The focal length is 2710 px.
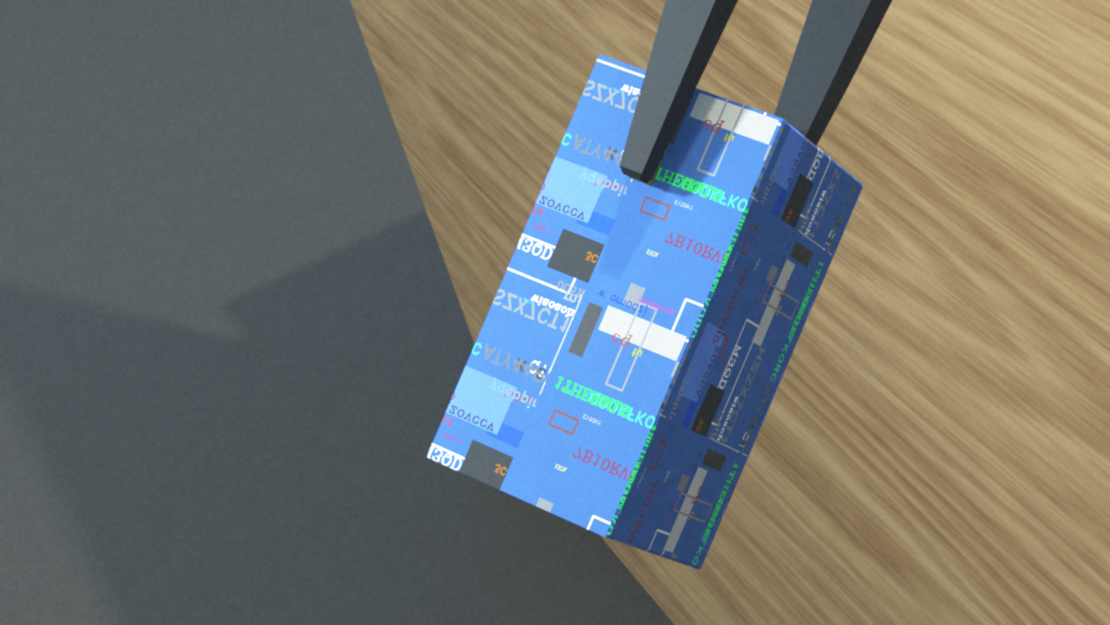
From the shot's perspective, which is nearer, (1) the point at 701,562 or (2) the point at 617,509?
(2) the point at 617,509

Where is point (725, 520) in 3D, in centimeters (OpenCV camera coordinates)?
(12.6, 15.3, 200.1)

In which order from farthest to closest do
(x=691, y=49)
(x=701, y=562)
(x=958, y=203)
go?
(x=958, y=203) > (x=701, y=562) > (x=691, y=49)

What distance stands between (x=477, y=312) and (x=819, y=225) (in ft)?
5.93

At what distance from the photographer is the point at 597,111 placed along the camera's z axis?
2.496 ft

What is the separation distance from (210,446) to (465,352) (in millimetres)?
284

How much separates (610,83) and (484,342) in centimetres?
8.1

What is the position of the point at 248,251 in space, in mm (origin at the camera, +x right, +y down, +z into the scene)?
(-360, -72, 3184)

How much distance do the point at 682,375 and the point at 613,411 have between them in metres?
0.02

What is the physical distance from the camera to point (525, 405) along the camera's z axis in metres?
0.75

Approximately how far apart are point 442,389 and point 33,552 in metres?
0.45

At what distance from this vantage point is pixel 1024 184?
46.59 inches

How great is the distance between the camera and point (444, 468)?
267.2cm

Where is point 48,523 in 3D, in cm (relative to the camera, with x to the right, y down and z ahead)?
(-52.2, 21.8, 279.8)

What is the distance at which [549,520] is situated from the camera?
254.5 cm

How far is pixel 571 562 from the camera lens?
8.132 ft

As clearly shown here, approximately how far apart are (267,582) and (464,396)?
1.87 m

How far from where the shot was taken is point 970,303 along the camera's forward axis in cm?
131.2

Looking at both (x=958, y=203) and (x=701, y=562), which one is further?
(x=958, y=203)

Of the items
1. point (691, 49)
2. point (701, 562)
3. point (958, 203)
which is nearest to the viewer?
point (691, 49)

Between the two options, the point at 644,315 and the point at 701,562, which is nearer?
the point at 644,315

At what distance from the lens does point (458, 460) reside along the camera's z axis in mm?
756

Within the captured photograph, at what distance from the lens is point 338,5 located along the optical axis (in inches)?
146.59
